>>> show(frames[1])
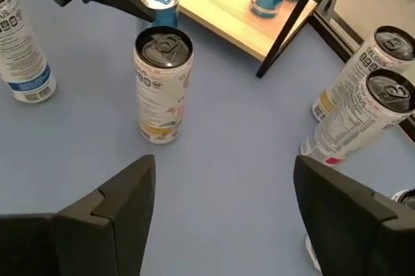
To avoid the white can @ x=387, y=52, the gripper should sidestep left.
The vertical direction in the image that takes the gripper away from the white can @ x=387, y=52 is down.
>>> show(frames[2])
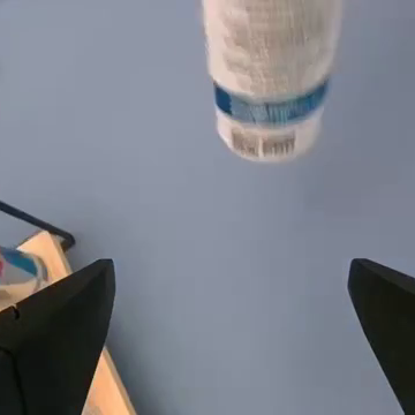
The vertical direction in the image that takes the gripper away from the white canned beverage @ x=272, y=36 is down.
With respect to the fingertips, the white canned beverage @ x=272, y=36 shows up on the right side of the frame.
